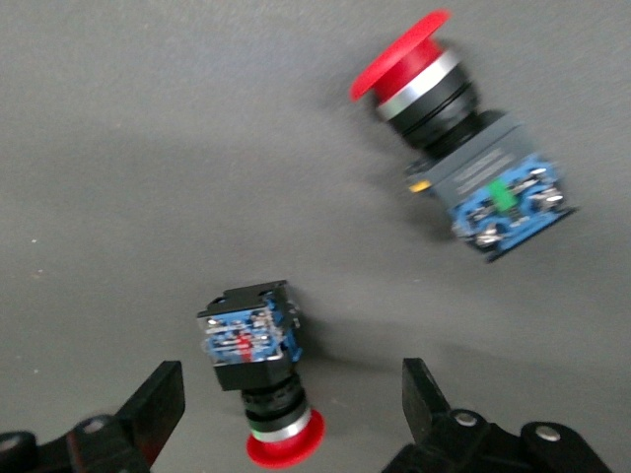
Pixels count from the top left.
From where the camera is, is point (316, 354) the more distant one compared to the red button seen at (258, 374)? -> yes
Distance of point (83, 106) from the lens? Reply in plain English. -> From the viewpoint of this photo, point (83, 106) is 17.3 centimeters away.
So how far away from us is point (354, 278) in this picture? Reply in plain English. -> The estimated depth of point (354, 278) from the camera is 17.2 centimeters.
